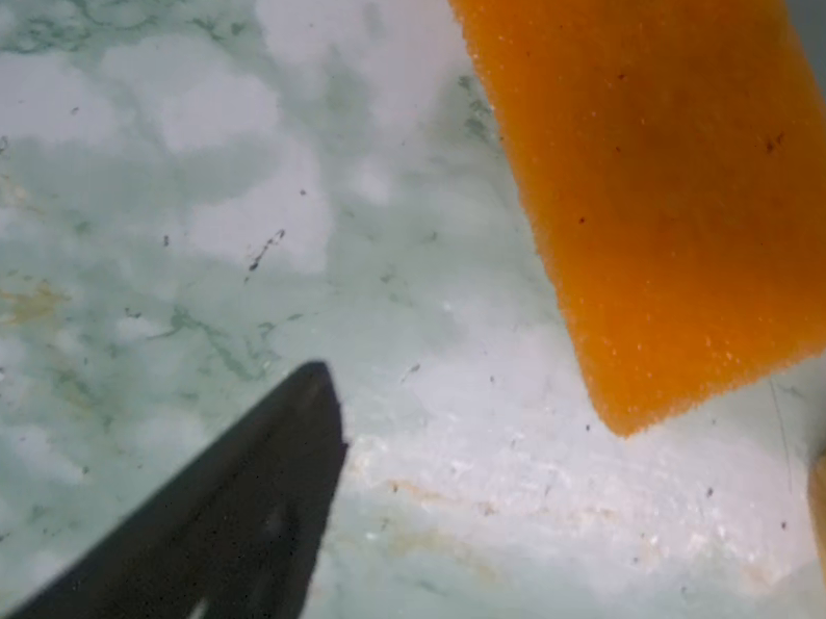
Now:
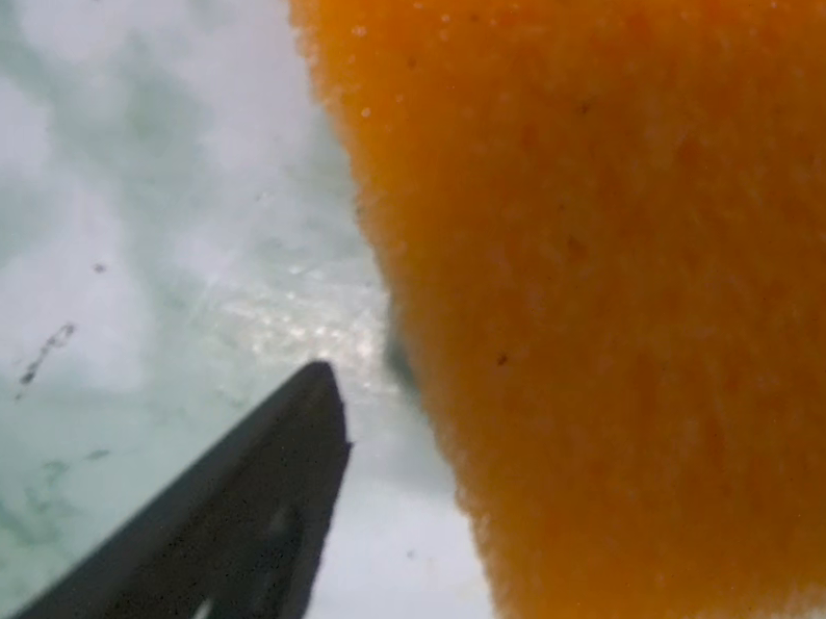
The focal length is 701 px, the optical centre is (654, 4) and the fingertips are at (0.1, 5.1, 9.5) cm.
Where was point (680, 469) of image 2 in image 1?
[686, 281]
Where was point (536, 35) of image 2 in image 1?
[594, 35]
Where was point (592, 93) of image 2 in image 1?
[626, 65]
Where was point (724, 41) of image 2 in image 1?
[696, 31]
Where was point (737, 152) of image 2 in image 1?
[706, 92]
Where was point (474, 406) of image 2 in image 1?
[564, 248]
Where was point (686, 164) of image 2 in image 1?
[679, 101]
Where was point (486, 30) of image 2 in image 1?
[567, 34]
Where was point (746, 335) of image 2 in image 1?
[717, 197]
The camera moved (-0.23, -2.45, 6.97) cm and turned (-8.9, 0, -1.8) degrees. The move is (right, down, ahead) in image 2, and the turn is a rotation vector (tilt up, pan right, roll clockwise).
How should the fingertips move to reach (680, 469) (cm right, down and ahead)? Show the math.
Same point in image 1: (686, 281)
Lens distortion: small
Without the rotation = (686, 281) rotated by (8.9, 0, 1.8) degrees = (678, 162)
Shift in y = 162 − 469 = -307 px
Pixels from centre = 162 − 4 = 158 px
Depth = (focal length × move down − pixels from centre × move ahead) ÷ shift = (701 × (-2.45) − 158 × 6.97) ÷ (-307) = (-1717.45 − 1101.26) ÷ (-307) = -2818.71 ÷ (-307) = 9.2 cm
Right of the camera ≈ 0.3 cm
Down from the camera ≈ 5.7 cm
From the fingertips = (right, down, depth) − fingertips = (0.3, 5.7, 9.2) − (0.1, 5.1, 9.5) = (0.2, 0.6, -0.3) cm
Between the fingers? yes
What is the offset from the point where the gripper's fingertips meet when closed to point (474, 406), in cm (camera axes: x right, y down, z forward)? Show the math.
Same point in image 1: (564, 248)
Lens distortion: small
Without the rotation = (564, 248) rotated by (8.9, 0, 1.8) degrees = (562, 129)
Shift in y = 129 − 406 = -277 px
Pixels from centre = 129 − 4 = 125 px
Depth = (focal length × move down − pixels from centre × move ahead) ÷ shift = (701 × (-2.45) − 125 × 6.97) ÷ (-277) = (-1717.45 − 871.25) ÷ (-277) = -2588.7 ÷ (-277) = 9.3 cm
Right of the camera ≈ -2.4 cm
Down from the camera ≈ 5.0 cm
From the fingertips = (right, down, depth) − fingertips = (-2.4, 5.0, 9.3) − (0.1, 5.1, 9.5) = (-2.5, -0.1, -0.2) cm
Between the fingers? maybe
